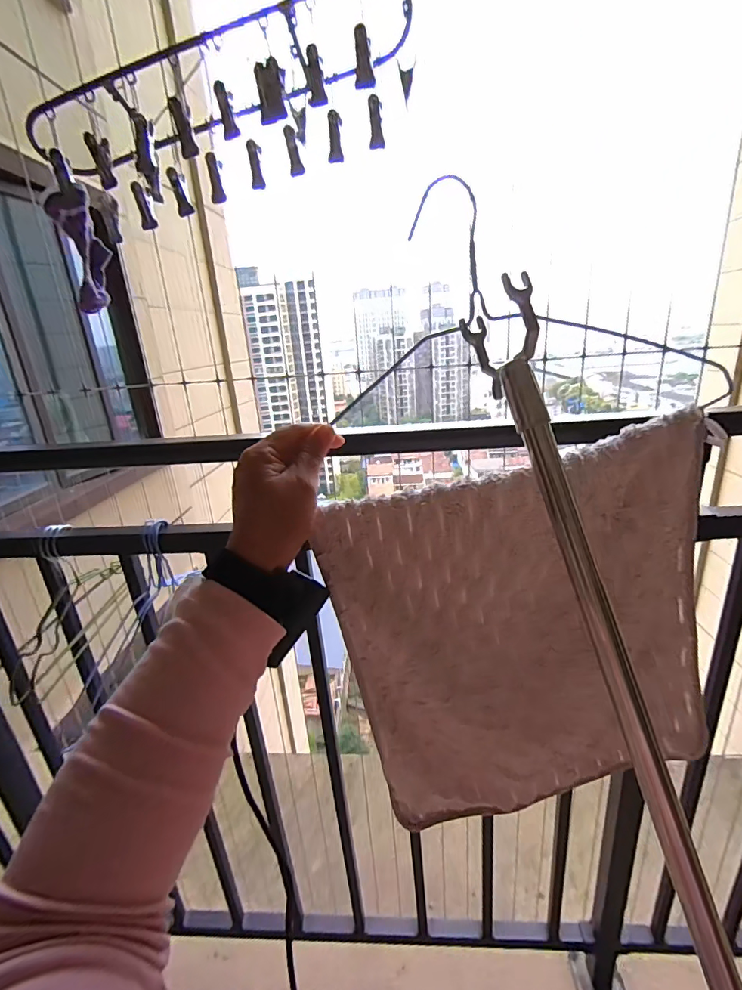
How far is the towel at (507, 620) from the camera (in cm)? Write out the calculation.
Edge pixels: (311, 535), (713, 431)
Physical size: about 37.2 cm
Apparent size = sqrt((713 - 311)^2 + (535 - 431)^2) = 415 px
Focal length: about 450 px
Depth = focal length * physical size / apparent size = 450 * 37.2 / 415 = 40.3 cm
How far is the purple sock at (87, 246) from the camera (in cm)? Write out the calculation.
Edge pixels: (58, 189), (103, 310)
Physical size: about 15.2 cm
Apparent size = sqrt((103 - 58)^2 + (310 - 189)^2) = 129 px
Depth = focal length * physical size / apparent size = 450 * 15.2 / 129 = 53.0 cm
